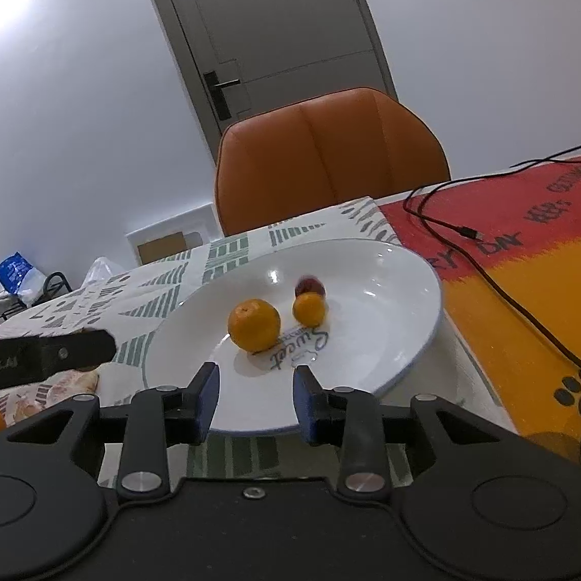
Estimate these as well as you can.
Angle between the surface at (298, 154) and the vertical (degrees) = 20
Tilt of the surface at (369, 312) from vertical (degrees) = 72
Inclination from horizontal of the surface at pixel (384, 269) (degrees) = 40
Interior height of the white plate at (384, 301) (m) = 0.036
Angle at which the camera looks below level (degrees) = 29
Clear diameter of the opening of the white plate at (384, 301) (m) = 0.187
